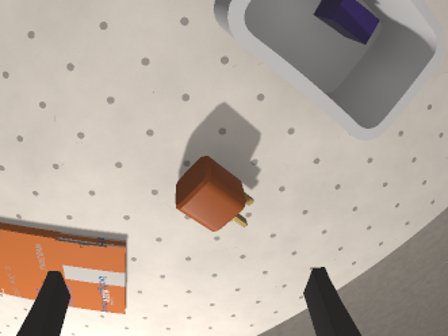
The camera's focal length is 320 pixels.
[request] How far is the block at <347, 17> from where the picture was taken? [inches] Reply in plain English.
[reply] The depth at the block at <347, 17> is 7.1 inches.
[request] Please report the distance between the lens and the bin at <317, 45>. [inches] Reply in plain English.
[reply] From the viewpoint of this photo, the bin at <317, 45> is 8.6 inches away.
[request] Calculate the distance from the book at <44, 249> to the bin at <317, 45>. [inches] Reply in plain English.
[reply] From the book at <44, 249> to the bin at <317, 45> it is 12.1 inches.
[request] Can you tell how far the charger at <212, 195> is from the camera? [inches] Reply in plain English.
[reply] Seen from the camera, the charger at <212, 195> lies at a depth of 9.1 inches.
